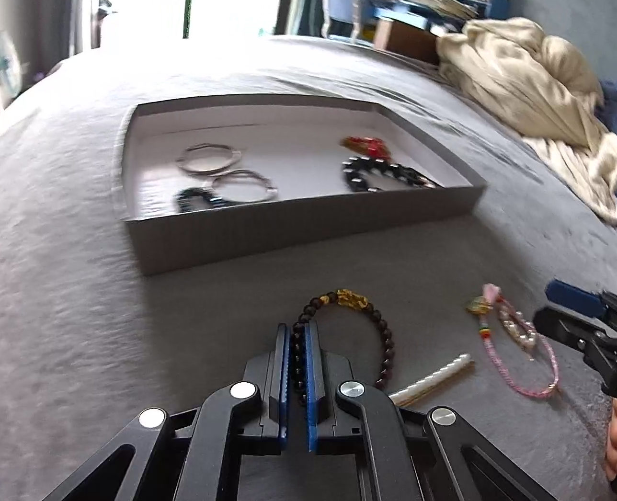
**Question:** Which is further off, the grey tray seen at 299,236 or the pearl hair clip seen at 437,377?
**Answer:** grey tray

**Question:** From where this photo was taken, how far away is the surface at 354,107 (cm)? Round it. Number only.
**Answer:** 34

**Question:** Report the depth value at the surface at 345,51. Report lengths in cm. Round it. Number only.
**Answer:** 86

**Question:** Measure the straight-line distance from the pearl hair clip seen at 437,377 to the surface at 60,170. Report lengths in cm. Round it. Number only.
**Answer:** 32

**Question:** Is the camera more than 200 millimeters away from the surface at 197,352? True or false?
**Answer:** false

